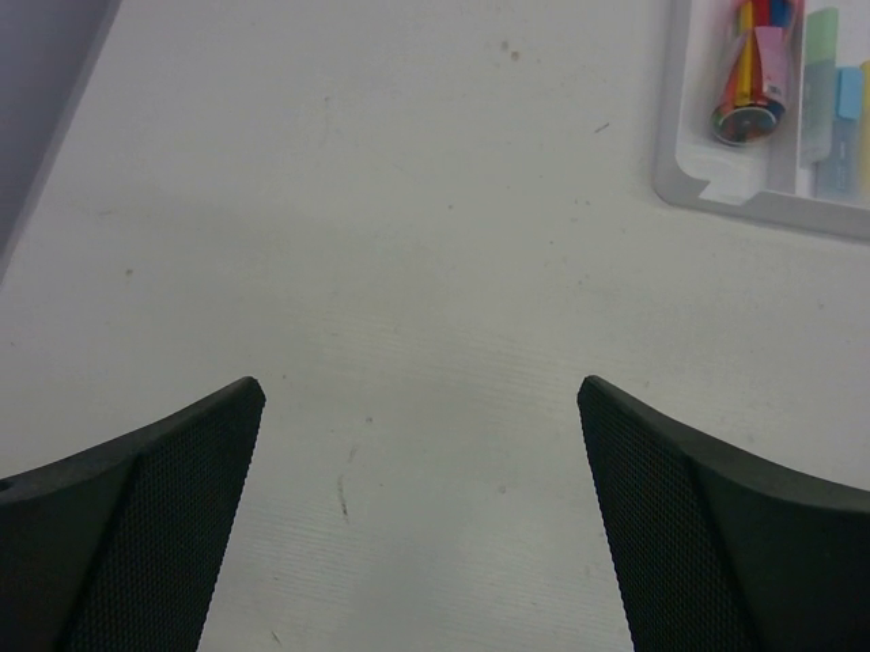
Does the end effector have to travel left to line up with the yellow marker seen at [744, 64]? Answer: Nope
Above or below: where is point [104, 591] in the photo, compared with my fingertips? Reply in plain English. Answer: Point [104, 591] appears below the fingertips in the photo.
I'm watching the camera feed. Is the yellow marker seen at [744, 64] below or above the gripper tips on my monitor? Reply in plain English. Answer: In the photo, the yellow marker seen at [744, 64] is above the gripper tips.
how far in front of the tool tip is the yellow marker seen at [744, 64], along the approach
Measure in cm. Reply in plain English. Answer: About 27.5cm, forward only.
